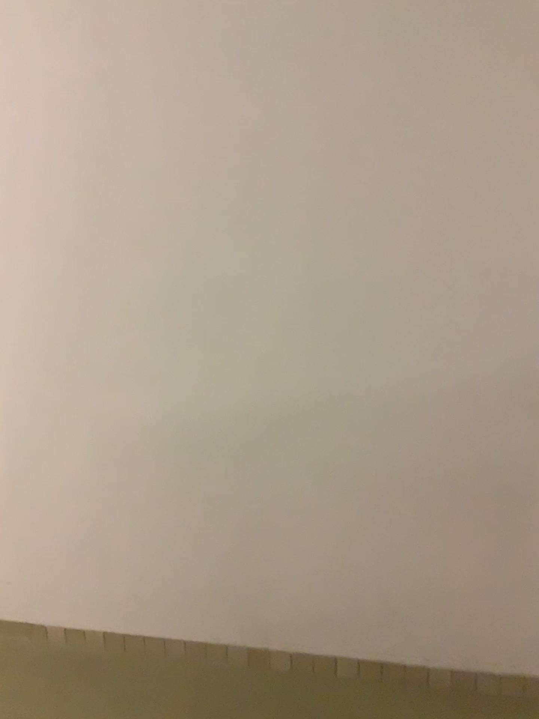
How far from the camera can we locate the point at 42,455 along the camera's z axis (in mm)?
2049

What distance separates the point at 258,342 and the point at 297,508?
1.80 feet

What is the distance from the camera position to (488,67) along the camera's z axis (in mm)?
1549

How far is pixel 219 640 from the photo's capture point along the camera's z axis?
81.6 inches

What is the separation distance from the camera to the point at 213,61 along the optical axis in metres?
1.67

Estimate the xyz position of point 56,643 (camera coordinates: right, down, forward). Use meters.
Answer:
(-0.76, 1.04, 2.14)

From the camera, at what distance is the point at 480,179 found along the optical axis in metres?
1.61

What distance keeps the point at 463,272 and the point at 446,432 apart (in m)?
0.47

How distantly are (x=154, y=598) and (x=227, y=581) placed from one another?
281 millimetres

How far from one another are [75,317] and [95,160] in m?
0.49

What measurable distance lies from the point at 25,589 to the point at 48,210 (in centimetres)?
136

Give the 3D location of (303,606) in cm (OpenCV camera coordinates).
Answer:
(11, 84, 198)

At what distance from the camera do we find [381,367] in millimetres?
1767

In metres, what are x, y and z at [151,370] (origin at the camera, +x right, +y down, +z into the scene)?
(-0.37, 0.06, 1.90)

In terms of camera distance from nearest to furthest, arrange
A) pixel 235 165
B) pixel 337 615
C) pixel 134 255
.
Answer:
pixel 235 165
pixel 134 255
pixel 337 615

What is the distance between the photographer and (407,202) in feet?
5.42

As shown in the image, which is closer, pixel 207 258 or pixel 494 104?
pixel 494 104

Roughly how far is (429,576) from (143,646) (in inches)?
40.5

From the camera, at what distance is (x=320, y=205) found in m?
1.70

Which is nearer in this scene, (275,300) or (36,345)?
(275,300)

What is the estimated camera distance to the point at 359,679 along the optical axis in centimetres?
196

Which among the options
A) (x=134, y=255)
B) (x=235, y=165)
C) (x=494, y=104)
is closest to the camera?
(x=494, y=104)
